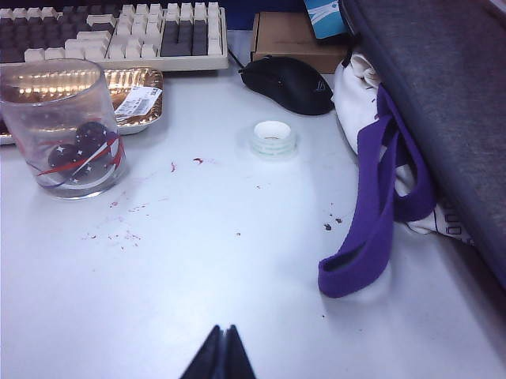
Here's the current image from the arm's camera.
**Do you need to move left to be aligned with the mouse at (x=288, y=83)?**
No

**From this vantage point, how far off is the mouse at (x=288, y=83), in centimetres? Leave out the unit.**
40.8

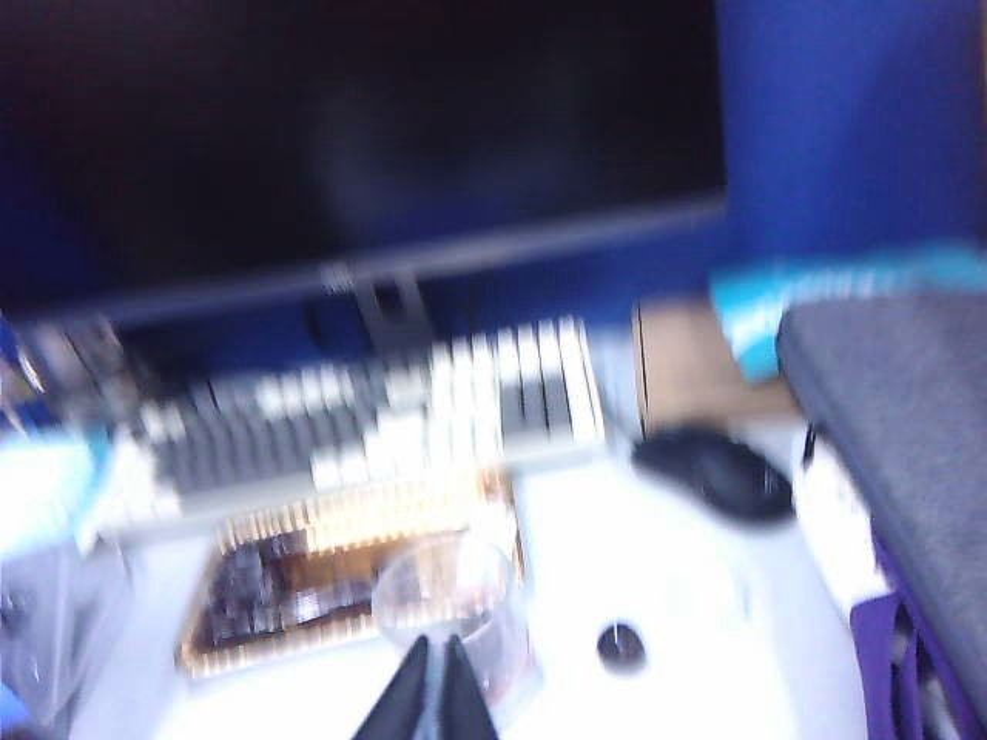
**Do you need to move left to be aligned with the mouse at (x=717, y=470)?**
No

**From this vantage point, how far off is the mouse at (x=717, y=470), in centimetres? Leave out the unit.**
49.3

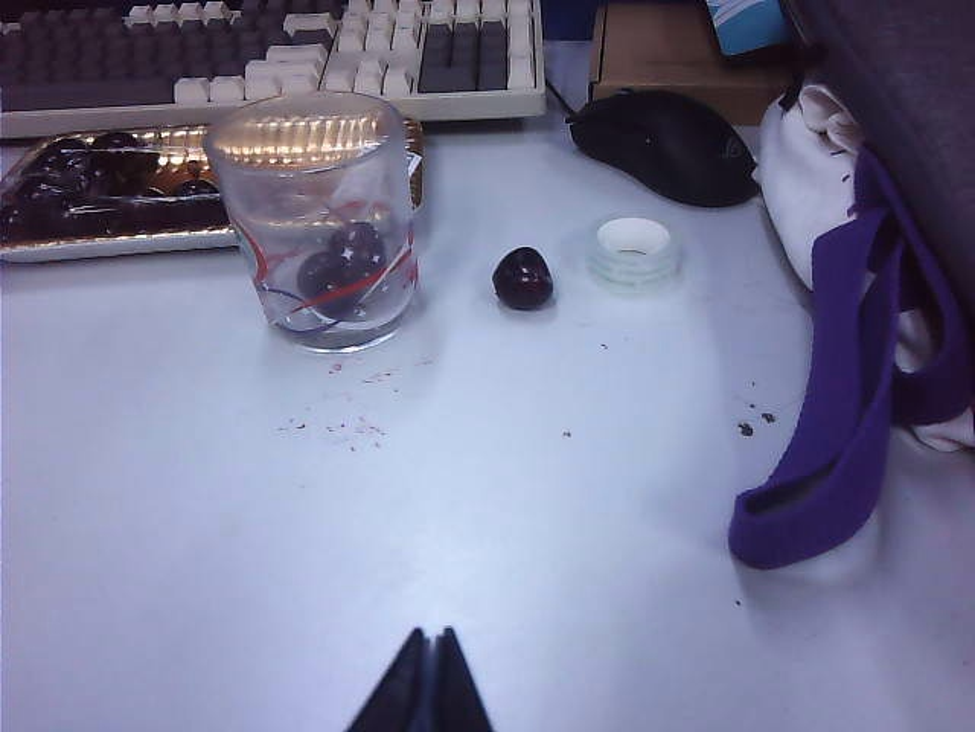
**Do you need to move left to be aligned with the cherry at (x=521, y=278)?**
No

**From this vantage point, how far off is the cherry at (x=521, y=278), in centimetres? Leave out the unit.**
32.1

